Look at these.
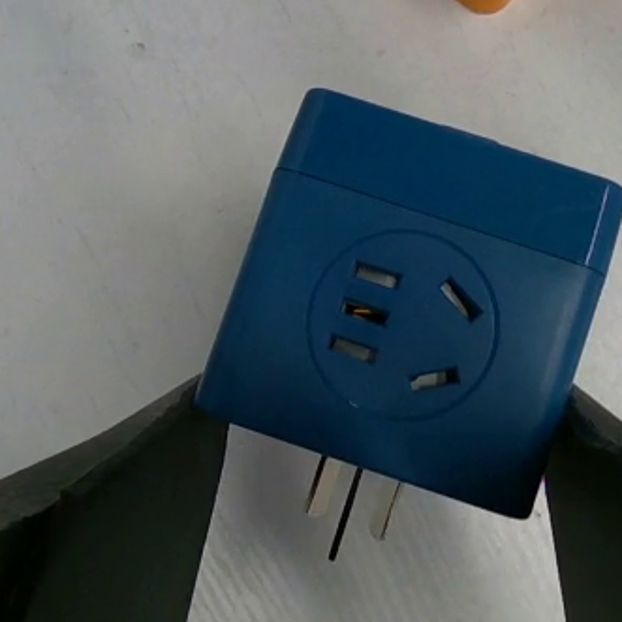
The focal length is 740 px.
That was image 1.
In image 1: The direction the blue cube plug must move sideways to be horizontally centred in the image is left.
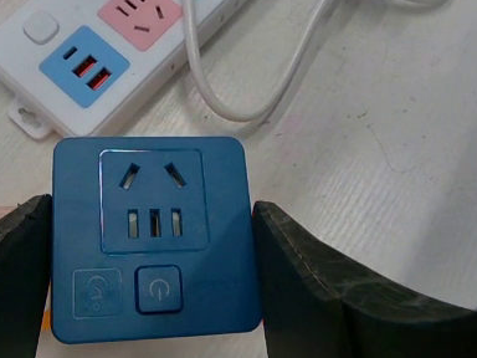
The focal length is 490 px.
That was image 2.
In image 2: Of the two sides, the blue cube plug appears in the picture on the left.
